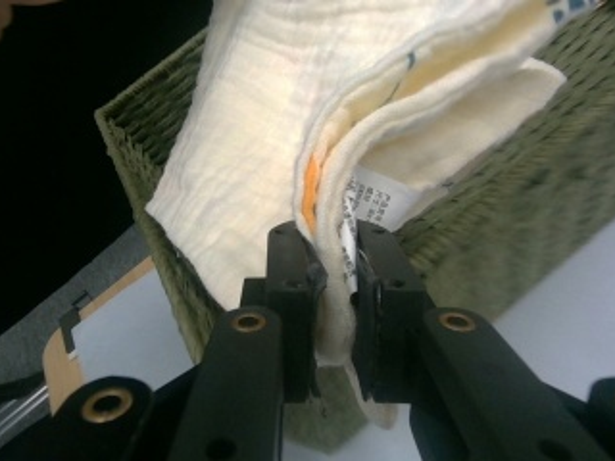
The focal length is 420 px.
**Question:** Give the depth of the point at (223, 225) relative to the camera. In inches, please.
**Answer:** around 5.7 in

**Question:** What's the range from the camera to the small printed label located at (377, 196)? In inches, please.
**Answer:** around 5.1 in

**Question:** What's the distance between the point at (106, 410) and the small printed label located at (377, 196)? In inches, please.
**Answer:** around 3.8 in

